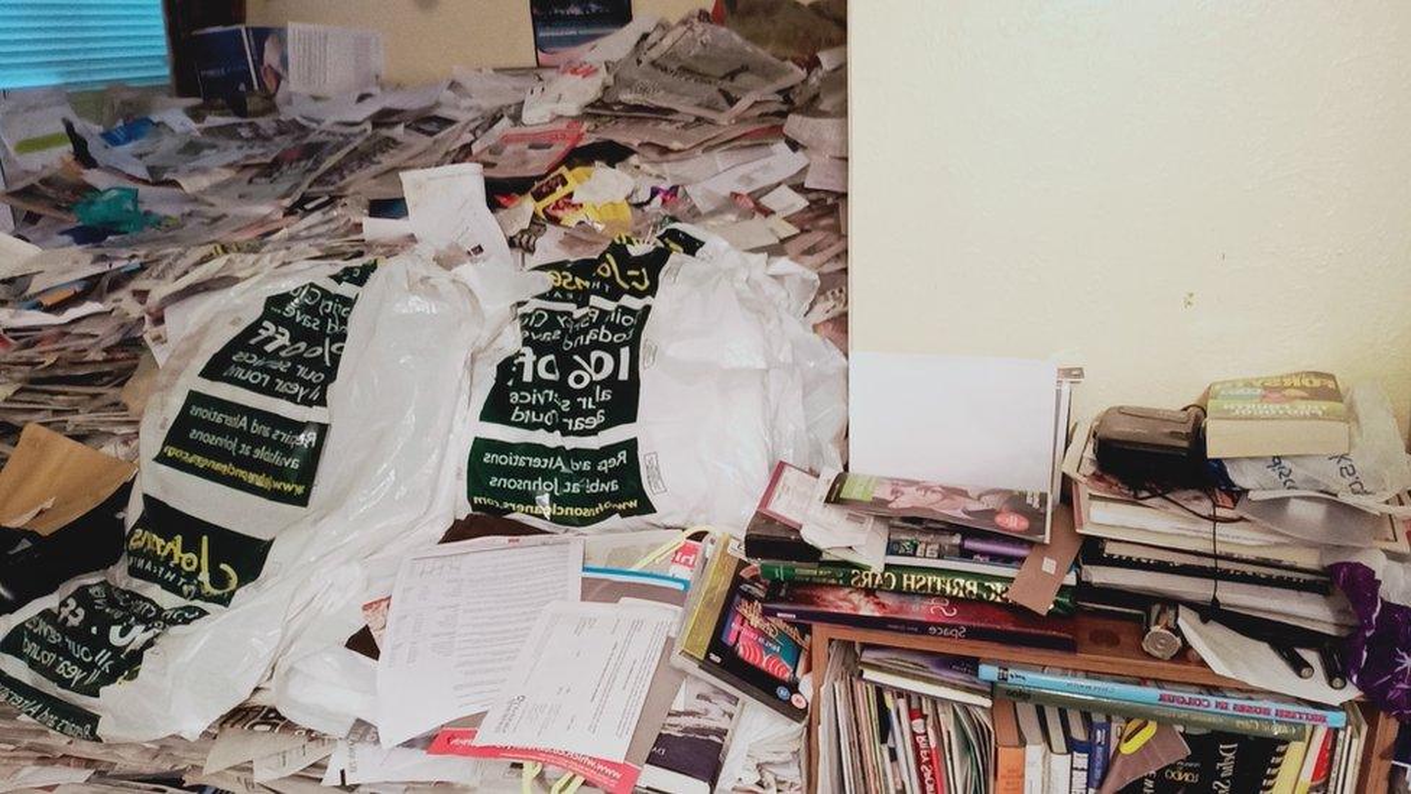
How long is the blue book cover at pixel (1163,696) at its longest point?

30.5 cm.

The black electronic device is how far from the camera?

101.2 cm.

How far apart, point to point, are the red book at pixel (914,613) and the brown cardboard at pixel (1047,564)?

12.1 cm.

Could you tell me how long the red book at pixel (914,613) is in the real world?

26.9 cm.

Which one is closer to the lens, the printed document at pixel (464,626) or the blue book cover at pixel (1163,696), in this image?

The blue book cover.

